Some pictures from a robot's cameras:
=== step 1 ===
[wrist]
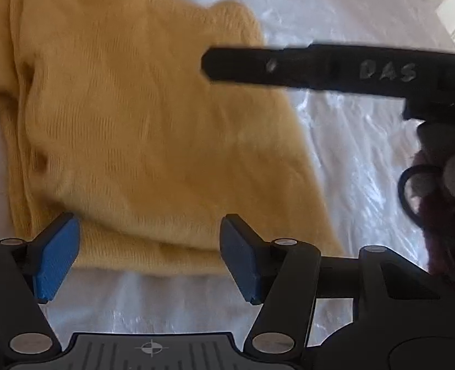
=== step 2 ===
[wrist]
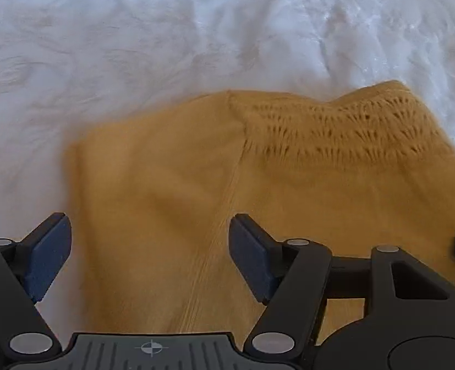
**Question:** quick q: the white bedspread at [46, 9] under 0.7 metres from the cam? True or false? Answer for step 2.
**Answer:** true

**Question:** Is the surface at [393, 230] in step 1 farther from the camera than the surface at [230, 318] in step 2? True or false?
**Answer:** true

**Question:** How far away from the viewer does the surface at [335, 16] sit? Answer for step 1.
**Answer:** 0.664 metres

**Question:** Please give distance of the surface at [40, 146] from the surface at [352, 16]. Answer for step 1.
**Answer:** 0.744 metres

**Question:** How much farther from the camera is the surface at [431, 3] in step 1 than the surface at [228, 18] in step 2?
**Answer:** 0.940 metres

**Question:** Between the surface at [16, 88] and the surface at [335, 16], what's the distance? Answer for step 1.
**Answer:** 0.618 metres

